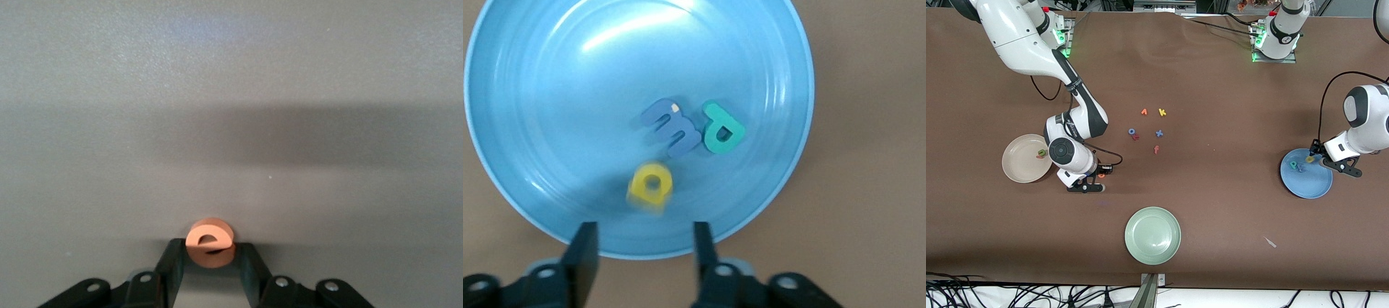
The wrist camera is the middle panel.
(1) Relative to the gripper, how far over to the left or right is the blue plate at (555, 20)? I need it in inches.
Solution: 2.2 to the left
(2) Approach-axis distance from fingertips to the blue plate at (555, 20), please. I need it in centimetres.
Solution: 5.4
